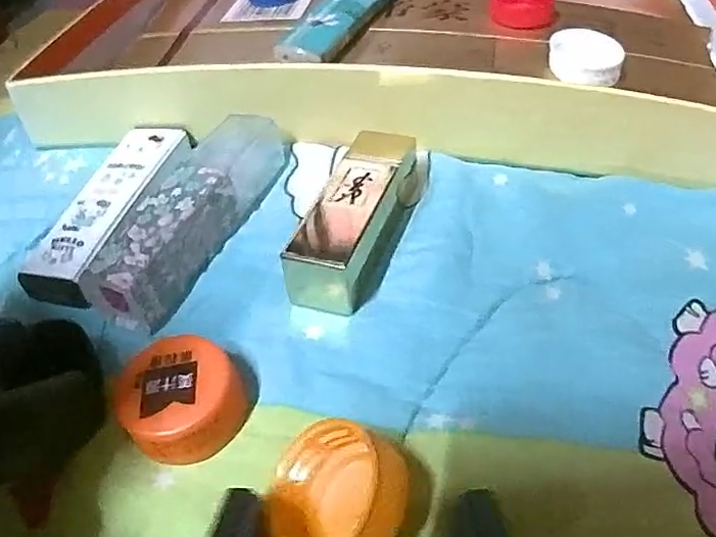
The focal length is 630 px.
How wide do my fingers need to spread to hold the orange cap located at 180,397 in inches? Round it. Use a full sentence.
To fit around the orange cap located at 180,397, the fingers should spread 1 in.
I want to know how far the white cap located at 582,55 is from the orange cap located at 180,397. Use inches. Round it. Use a full sentence.
The actual distance between the white cap located at 582,55 and the orange cap located at 180,397 is close to 8 in.
Please report the distance between the lens and the orange cap located at 180,397. Use inches. Round it. Use a full sentence.
The distance between the lens and the orange cap located at 180,397 is 5 in.
